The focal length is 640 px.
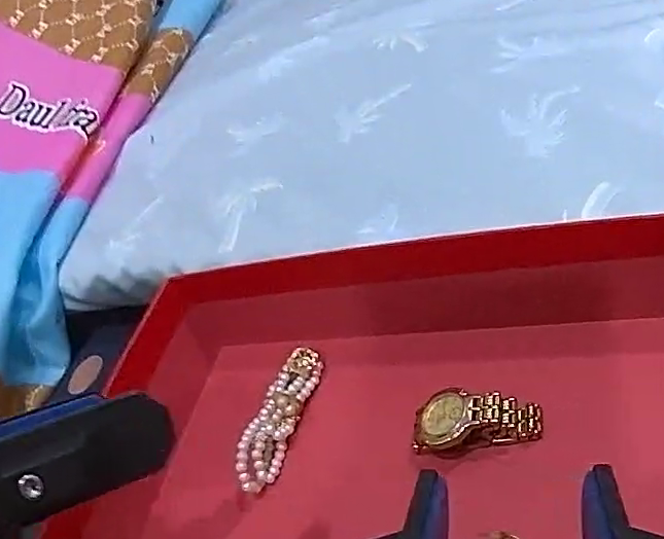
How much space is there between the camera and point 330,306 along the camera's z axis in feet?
0.857

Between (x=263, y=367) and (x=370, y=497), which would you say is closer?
(x=370, y=497)

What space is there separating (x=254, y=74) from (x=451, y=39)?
154mm

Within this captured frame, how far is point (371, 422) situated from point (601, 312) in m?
0.096

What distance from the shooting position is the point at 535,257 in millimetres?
208

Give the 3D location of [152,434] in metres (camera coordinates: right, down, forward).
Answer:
(-0.043, 0.036, 0.140)

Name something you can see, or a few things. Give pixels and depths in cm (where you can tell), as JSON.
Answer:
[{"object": "pearl bracelet", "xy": [276, 419]}, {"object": "watch", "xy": [476, 419], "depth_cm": 20.1}]

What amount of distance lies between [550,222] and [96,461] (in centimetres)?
17.0

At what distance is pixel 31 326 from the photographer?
0.379 meters

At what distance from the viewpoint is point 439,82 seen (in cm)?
33.3

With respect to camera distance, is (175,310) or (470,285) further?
(175,310)

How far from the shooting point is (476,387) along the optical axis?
0.225m

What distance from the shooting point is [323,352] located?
10.74 inches

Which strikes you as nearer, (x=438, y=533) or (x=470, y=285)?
(x=438, y=533)

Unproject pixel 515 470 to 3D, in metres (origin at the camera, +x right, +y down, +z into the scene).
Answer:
(0.058, 0.066, 0.195)

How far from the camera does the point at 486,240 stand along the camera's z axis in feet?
0.697

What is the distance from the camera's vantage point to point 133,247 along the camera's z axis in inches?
14.06

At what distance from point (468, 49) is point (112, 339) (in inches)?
10.82
